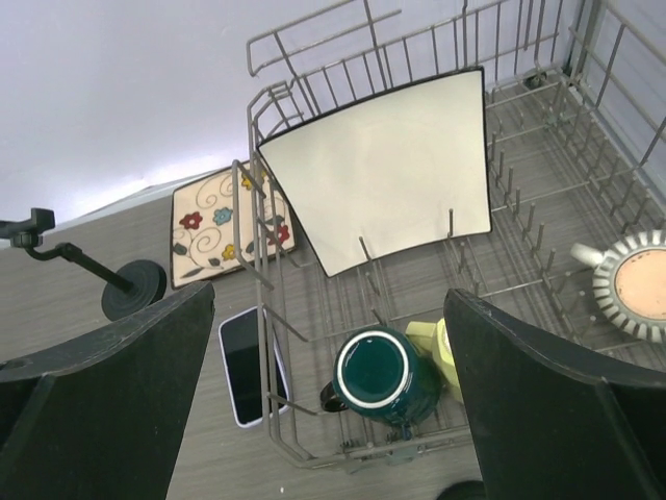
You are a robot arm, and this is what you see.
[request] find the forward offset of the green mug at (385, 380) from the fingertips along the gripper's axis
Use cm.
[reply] Approx. 6.1 cm.
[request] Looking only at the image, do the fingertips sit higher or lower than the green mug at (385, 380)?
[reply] The fingertips are higher in the image.
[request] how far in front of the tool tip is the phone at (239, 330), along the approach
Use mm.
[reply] Still 193 mm.
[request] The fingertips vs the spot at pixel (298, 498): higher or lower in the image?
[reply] In the image, the fingertips appear higher than the spot at pixel (298, 498).
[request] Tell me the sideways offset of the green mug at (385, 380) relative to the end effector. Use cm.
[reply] That's 4.8 cm to the right.
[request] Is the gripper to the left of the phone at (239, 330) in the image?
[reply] No.
